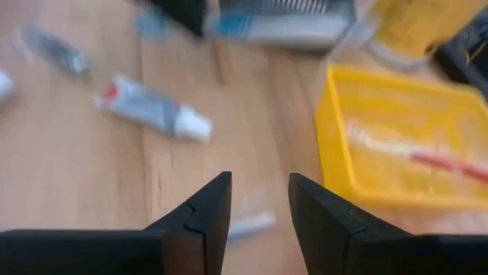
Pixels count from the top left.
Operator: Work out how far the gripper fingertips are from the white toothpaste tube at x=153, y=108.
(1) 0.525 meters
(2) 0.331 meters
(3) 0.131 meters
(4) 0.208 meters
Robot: 3
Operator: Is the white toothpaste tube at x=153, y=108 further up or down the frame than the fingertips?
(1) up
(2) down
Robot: 1
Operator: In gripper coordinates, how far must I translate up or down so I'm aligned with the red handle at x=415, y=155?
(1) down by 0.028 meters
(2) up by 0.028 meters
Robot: 1
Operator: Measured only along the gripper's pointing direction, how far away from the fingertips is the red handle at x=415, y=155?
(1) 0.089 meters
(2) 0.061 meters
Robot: 1
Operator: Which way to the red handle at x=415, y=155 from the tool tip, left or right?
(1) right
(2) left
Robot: 1
